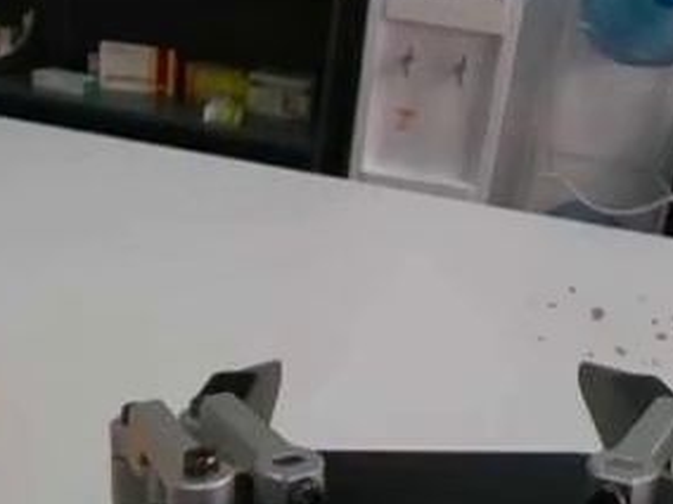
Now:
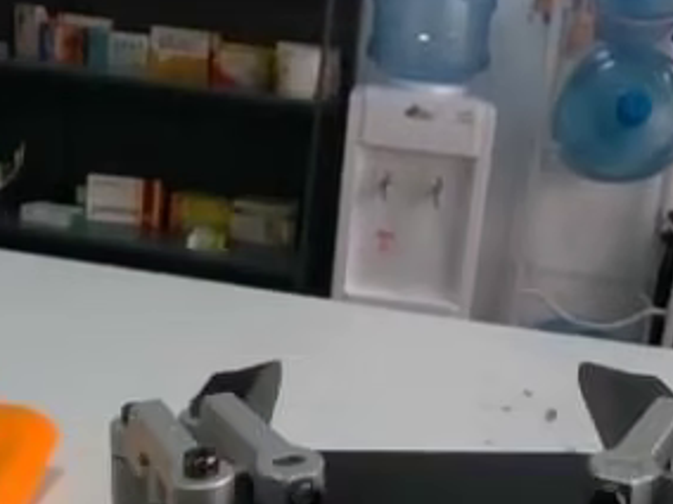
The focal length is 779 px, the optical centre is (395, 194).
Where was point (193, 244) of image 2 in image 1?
[209, 116]
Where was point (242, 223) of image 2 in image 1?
[259, 96]
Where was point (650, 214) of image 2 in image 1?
out of view
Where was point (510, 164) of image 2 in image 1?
[535, 43]
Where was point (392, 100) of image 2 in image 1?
out of view
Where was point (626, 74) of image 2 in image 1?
out of view
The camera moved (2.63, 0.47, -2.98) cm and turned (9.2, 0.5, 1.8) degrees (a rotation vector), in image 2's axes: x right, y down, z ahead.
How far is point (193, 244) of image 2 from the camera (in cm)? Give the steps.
Same point in image 1: (209, 116)
Lens distortion: small
Without the rotation = (209, 116) rotated by (-9.2, -0.5, -1.8) degrees = (202, 247)
Disparity in x = 202 - 193 = 9 px, too small to triangulate
Depth ~ 179.7 cm
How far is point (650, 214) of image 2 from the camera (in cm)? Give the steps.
Same point in image 1: out of view, so can't triangulate
Depth ~ 196.5 cm
